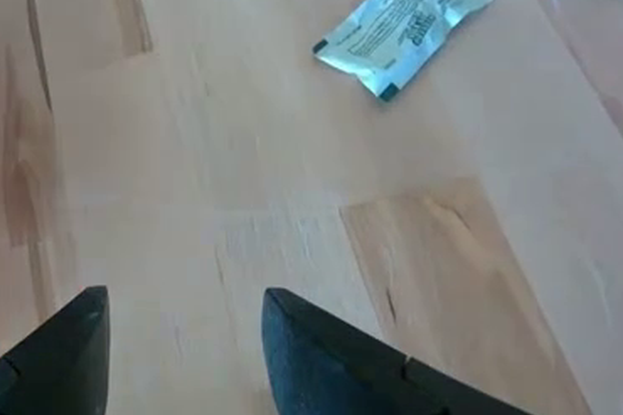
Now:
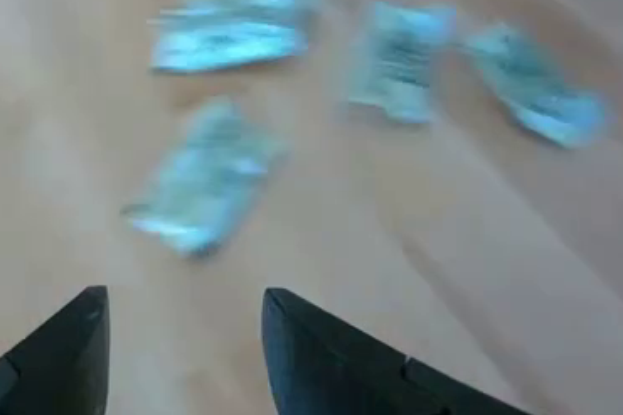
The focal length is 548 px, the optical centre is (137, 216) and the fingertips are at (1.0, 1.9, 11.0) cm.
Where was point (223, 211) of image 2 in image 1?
[413, 57]
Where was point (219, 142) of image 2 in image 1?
out of view
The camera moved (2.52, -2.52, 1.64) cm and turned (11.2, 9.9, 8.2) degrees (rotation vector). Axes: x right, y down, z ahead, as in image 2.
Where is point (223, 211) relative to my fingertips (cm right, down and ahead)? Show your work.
In image 1: (413, 57)
Lens distortion: small
With the camera's turn undone = (413, 57) rotated by (-11.2, -9.9, -8.2) degrees = (279, 147)
Shift in y = 147 − 211 = -64 px
Pixels from centre = 147 − 216 = -69 px
Depth = (focal length × move down − pixels from centre × move ahead) / shift = (548 × (-2.52) − (-69) × 1.64) / (-64) = (-1380.96 − (-113.16)) / (-64) = -1267.8 / (-64) = 19.8 cm
Right of the camera = (x − centre x) × depth / focal length = (223 − 137) × 19.8 / 548 = 3.1 cm
Down from the camera = (y − centre y) × depth / focal length = (211 − 216) × 19.8 / 548 = -0.2 cm
From the fingertips = (right, down, depth) − fingertips = (3.1, -0.2, 19.8) − (1.0, 1.9, 11.0) = (2.1, -2.1, 8.8) cm
If I closed now, would that point be between the fingertips? no
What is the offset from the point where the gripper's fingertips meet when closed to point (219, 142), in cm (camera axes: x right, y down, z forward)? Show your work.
In image 1: out of view, so can't triangulate
Depth by eye ≈ 20.0 cm
Right of the camera = (x − centre x) × depth / focal length = (219 − 137) × 20.0 / 548 = 3.0 cm
Down from the camera = (y − centre y) × depth / focal length = (142 − 216) × 20.0 / 548 = -2.7 cm
From the fingertips = (right, down, depth) − fingertips = (3.0, -2.7, 20.0) − (1.0, 1.9, 11.0) = (2.0, -4.6, 9.0) cm
If I closed now, would that point be between the fingertips? no
